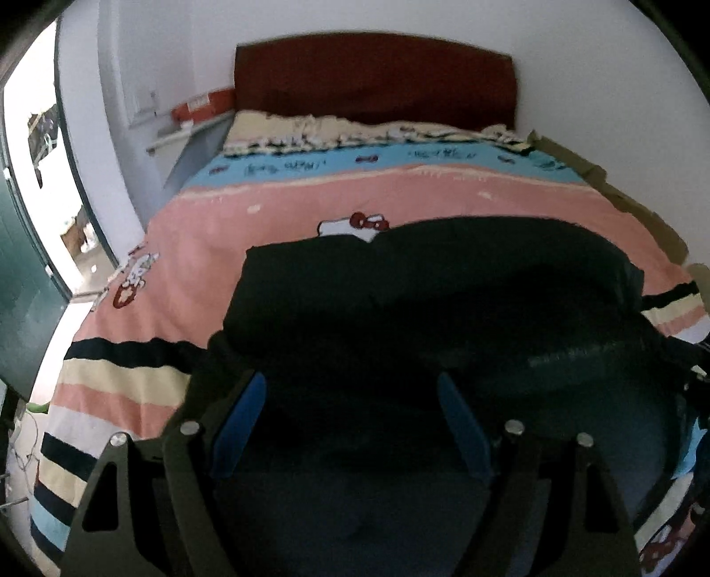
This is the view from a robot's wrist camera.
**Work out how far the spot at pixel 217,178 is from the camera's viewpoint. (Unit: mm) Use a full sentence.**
Along the camera's viewing axis, the spot at pixel 217,178 is 739 millimeters out.

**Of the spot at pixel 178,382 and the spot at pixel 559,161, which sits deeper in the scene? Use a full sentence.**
Given the spot at pixel 178,382 and the spot at pixel 559,161, the farther one from the lens is the spot at pixel 559,161.

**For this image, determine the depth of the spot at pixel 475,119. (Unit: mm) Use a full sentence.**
The camera sees the spot at pixel 475,119 at a depth of 1086 millimeters.

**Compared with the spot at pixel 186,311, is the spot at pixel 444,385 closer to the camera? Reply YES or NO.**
YES

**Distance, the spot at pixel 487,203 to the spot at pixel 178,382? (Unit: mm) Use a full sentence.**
The vector from the spot at pixel 487,203 to the spot at pixel 178,382 has a length of 675 millimeters.

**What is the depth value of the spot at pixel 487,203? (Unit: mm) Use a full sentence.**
The range from the camera to the spot at pixel 487,203 is 558 millimeters.

